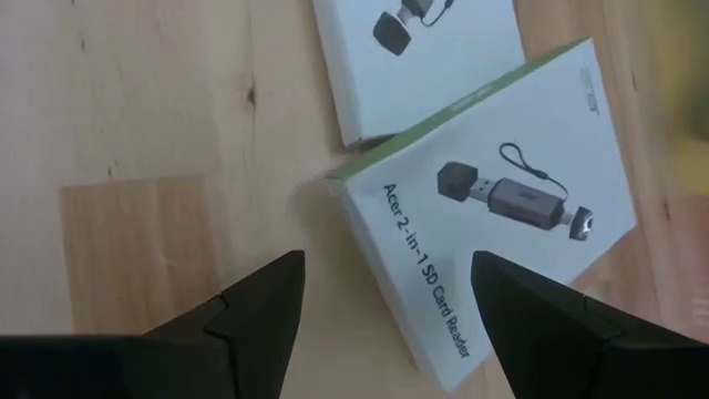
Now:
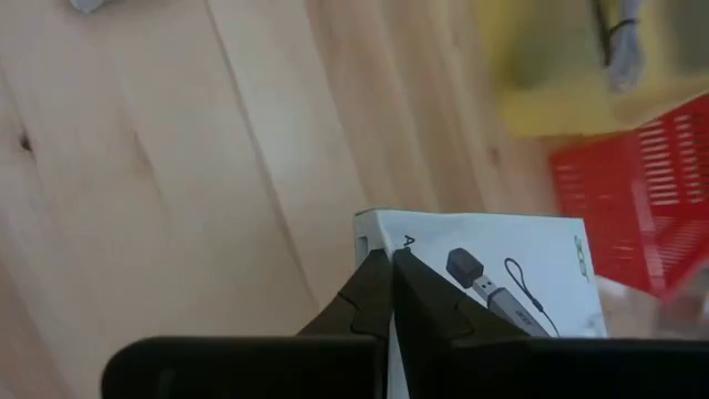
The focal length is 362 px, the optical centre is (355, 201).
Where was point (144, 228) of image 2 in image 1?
[332, 207]
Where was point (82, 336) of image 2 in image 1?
hidden
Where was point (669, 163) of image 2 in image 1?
out of view
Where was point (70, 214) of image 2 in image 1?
[272, 175]
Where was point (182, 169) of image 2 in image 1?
hidden
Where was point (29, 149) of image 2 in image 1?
[253, 102]
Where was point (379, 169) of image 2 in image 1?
hidden
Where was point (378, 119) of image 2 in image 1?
hidden
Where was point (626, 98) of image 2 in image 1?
out of view
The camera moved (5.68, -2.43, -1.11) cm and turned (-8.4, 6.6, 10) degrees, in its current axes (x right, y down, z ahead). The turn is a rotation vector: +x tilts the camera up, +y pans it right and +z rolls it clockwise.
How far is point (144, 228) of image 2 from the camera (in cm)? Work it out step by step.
In image 1: (332, 207)
Lens distortion: small
Corrected for the turn = (332, 207) rotated by (8.4, -6.6, -10) degrees = (286, 161)
Disparity in x = 286 - 144 = 142 px
Pixels from centre = 286 - 355 = -69 px
Depth = (focal length · move right - pixels from centre · move ahead) / disparity = (362 · 5.68 - (-69) · (-1.11)) / 142 = (2056.16 - 76.59) / 142 = 1979.57 / 142 = 13.9 cm
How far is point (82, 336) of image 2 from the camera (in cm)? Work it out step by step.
In image 1: hidden, so can't triangulate
Depth by eye ≈ 12.7 cm
